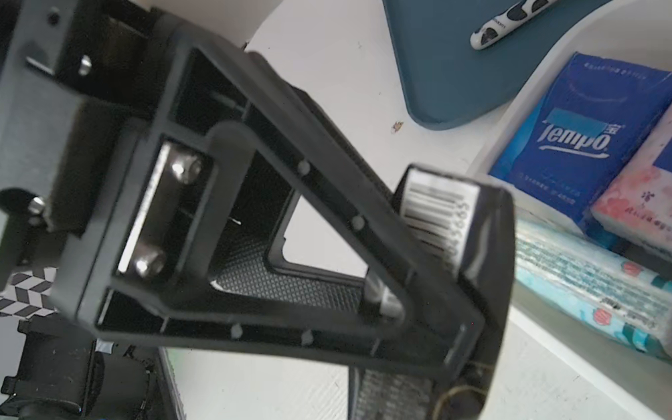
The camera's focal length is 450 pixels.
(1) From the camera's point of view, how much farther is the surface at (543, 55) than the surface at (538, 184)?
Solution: 0.081 metres
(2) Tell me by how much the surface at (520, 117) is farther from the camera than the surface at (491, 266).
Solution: 0.152 metres
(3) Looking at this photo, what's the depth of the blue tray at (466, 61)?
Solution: 0.348 metres
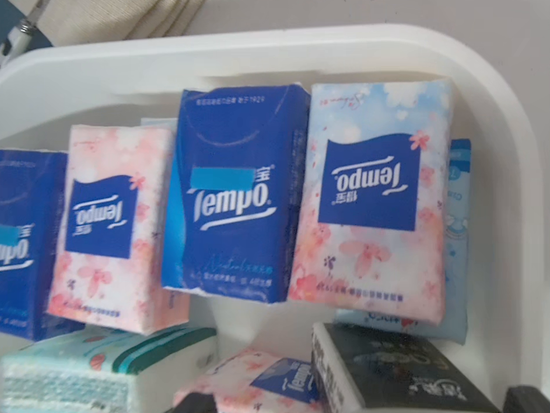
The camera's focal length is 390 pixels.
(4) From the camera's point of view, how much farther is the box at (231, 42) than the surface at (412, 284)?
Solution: 0.023 metres
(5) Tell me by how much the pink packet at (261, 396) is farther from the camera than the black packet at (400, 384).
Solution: 0.037 metres
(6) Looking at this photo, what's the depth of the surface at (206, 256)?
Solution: 0.152 metres
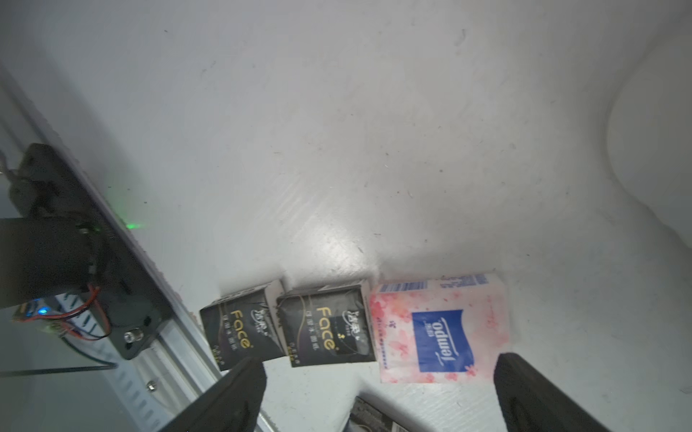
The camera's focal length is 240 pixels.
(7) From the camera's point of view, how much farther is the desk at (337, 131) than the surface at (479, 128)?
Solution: 0.021 metres
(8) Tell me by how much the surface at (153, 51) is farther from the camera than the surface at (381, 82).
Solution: 0.038 metres
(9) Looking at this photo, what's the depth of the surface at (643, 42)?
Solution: 0.113 metres
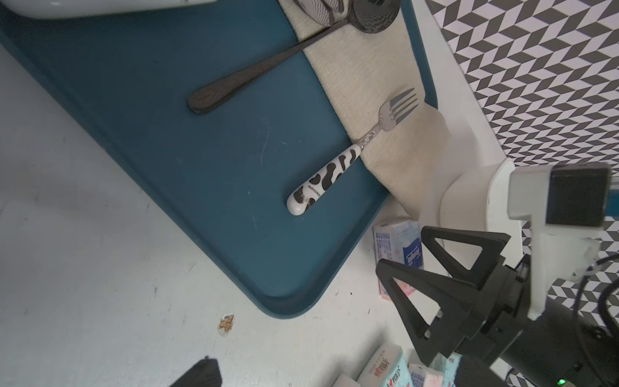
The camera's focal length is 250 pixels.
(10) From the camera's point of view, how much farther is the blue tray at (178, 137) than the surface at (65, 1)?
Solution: 0.034 metres
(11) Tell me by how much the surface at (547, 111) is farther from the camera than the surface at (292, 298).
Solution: 0.296 metres
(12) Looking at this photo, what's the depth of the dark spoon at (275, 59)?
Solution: 0.181 metres
